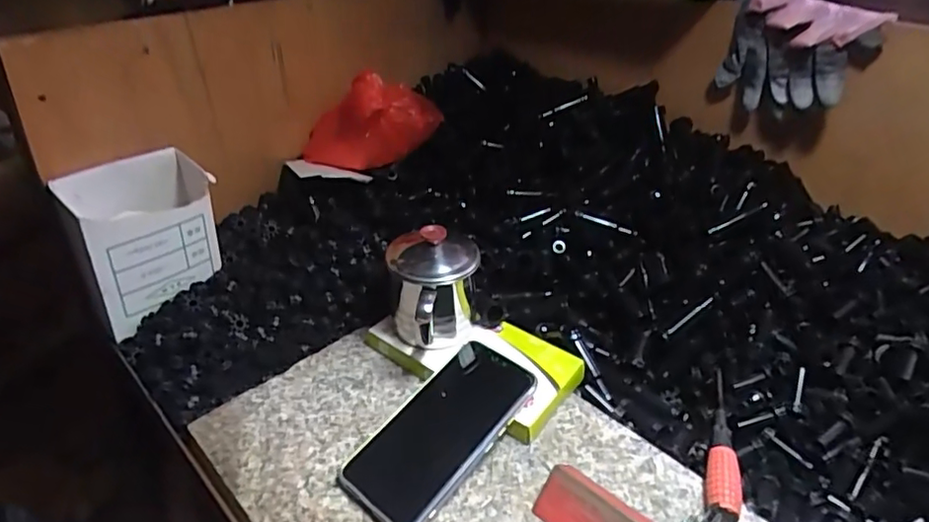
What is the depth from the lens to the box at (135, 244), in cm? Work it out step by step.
Edges: (68, 174), (133, 335)
Real span parallel to the image plane ≈ 17.0 cm
Apparent span = √((133 − 68)² + (335 − 174)²) = 174 px
Focal length ≈ 580 px
Depth = focal length × real span ÷ apparent span = 580 × 17.0 ÷ 174 = 56.7 cm
